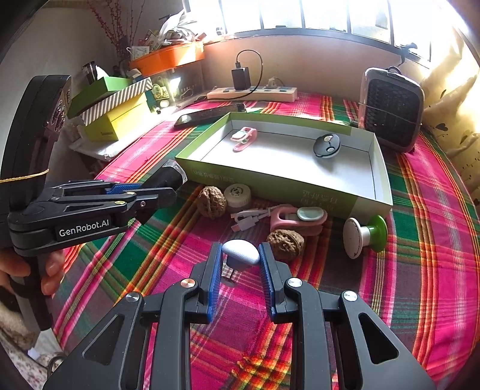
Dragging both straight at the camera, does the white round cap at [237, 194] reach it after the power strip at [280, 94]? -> no
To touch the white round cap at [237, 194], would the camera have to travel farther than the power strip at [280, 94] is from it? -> no
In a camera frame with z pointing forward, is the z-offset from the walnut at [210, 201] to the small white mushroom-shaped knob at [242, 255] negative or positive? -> negative
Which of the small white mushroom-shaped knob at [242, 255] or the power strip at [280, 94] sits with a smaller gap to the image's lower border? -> the small white mushroom-shaped knob
